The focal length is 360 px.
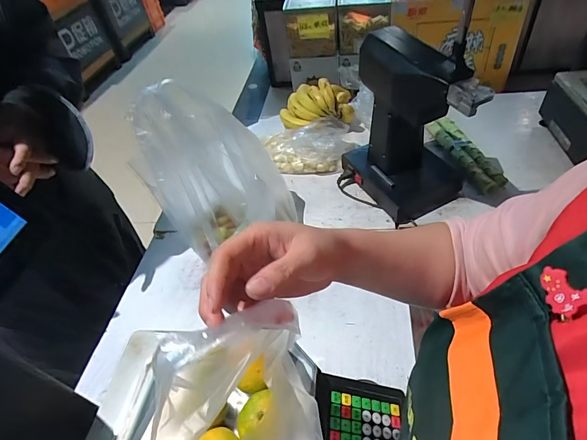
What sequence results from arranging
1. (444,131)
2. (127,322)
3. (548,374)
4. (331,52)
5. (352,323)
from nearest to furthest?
(548,374)
(352,323)
(127,322)
(444,131)
(331,52)

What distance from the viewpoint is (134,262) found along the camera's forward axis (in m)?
1.01

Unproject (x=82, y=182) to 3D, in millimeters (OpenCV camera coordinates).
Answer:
(-447, -81, 812)

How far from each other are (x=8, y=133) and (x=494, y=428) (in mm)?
773

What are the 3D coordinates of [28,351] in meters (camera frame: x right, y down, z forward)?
(-0.649, 0.325, 0.949)

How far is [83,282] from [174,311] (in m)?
0.26

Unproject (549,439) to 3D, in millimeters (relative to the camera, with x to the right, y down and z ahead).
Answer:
(137, 118, 180)

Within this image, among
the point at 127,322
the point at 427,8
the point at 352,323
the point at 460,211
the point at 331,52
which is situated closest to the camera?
the point at 352,323

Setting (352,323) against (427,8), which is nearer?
(352,323)

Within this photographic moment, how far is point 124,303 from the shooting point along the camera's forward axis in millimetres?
813

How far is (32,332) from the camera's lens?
0.91 meters

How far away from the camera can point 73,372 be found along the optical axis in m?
1.03

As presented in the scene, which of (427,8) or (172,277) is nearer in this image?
(172,277)

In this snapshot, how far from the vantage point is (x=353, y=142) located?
3.568 ft

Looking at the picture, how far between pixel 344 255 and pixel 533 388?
167 mm

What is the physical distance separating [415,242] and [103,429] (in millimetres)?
463

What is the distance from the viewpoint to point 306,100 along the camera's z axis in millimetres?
1079

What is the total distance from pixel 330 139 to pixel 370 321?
54.5 centimetres

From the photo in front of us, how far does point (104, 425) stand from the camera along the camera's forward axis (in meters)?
0.49

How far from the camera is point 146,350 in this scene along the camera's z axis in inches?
21.92

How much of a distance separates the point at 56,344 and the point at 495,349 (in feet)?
3.43

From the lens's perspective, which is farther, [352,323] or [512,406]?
[352,323]

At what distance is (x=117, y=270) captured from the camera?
0.94 meters
